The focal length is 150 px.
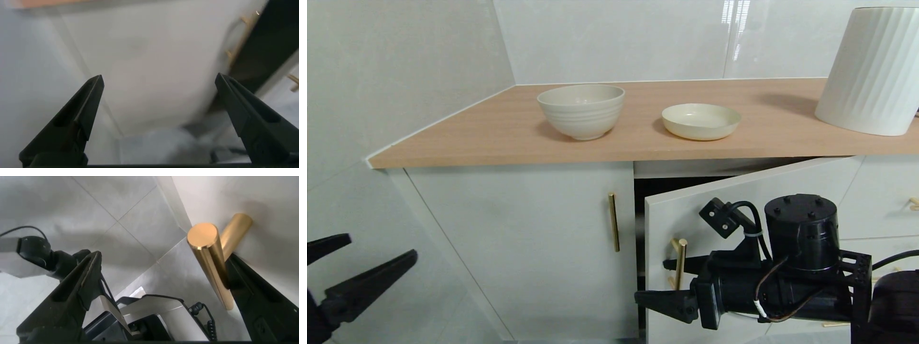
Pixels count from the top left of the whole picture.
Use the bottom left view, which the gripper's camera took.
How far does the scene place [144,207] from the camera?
2.171ft

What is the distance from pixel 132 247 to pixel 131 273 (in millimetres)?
201

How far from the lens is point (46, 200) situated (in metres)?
0.51

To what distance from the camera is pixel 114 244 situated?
75.2 centimetres

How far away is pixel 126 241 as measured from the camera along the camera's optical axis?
76.7 cm

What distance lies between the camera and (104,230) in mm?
678

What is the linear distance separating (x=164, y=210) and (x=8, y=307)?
2.763ft

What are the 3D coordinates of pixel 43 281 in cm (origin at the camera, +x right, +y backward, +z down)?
(-48.3, -69.3, 10.4)

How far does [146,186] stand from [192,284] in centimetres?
48.1

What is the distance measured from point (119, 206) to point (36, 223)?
0.31 meters

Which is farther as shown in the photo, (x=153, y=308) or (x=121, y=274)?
(x=121, y=274)

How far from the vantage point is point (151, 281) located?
92.1 centimetres

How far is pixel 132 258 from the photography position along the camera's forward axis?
85.9cm

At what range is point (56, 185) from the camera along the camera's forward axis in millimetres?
483

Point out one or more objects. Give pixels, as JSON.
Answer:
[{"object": "door handle", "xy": [214, 264]}]

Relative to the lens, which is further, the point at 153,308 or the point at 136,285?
the point at 136,285

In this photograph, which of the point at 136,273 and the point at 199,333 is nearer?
the point at 199,333

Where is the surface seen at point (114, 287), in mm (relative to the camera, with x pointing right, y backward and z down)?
(-215, -951, 176)
